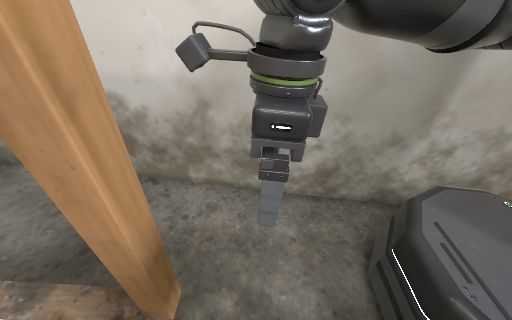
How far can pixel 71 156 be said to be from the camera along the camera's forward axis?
0.380ft

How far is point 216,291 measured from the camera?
1.812 ft

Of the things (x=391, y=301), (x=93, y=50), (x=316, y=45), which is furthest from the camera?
(x=93, y=50)

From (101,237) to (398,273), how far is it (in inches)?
23.26

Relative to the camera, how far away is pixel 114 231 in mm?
161

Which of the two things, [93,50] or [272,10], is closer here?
[272,10]

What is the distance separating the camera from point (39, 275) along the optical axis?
553 millimetres

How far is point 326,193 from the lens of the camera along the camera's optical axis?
86.3 cm

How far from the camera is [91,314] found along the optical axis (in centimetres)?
29.8

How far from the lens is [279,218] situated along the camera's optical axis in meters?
0.77

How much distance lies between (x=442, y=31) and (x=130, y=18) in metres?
0.68

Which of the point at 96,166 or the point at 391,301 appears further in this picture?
the point at 391,301

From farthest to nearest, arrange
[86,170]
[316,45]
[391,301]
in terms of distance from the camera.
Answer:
[391,301], [316,45], [86,170]

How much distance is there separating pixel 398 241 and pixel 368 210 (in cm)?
37.3

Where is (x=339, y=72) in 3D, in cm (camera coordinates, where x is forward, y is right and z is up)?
(57.3, 24.3, 25.5)

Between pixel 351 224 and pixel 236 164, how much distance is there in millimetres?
511

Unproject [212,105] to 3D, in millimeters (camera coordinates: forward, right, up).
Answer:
(665, -147, 184)

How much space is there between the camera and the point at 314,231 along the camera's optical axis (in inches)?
28.75

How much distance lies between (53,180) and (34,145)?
0.091 feet

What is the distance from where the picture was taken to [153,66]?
60.5 centimetres

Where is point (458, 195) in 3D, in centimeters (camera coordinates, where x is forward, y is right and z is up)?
(55.7, 57.3, -10.0)

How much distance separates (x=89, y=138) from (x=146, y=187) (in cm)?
82.2

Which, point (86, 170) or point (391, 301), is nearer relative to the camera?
point (86, 170)
